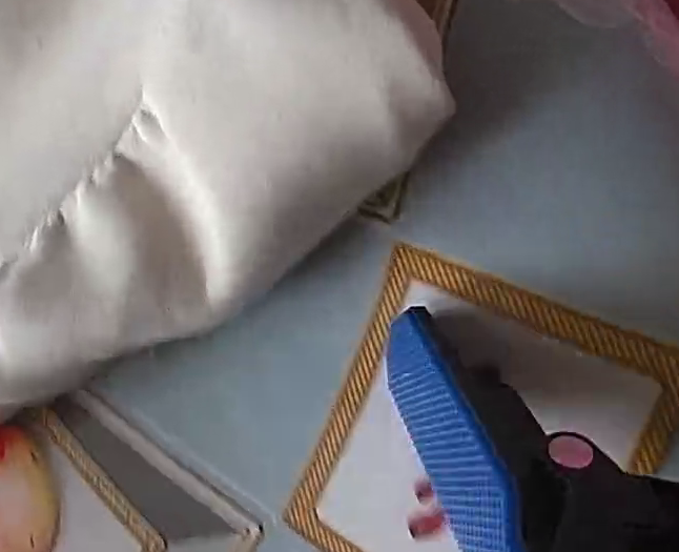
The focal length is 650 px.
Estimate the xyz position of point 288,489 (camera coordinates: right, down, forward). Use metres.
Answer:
(-0.009, 0.047, 0.136)

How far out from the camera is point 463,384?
0.097m

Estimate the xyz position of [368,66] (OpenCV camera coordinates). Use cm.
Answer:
(0.6, -3.6, 11.1)

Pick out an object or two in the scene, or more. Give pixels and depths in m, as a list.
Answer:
- cream garment (85, 97): 0.140 m
- counter (558, 202): 0.112 m

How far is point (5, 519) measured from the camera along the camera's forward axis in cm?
16.6

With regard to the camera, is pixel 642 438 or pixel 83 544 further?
pixel 83 544

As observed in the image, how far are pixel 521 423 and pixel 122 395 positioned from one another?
0.109 m

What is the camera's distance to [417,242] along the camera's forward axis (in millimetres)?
127

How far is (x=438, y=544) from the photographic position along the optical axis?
4.57 inches

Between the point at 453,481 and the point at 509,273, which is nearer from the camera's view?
the point at 453,481

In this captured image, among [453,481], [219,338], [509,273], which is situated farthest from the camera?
[219,338]

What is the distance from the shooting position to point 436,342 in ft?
0.349

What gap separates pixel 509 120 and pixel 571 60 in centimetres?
1.8

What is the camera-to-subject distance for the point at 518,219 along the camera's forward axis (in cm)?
11.5

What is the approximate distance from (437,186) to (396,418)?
0.046 metres

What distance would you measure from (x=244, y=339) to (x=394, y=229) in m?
0.045

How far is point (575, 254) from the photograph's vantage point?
0.110 meters

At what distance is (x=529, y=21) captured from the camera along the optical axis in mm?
119
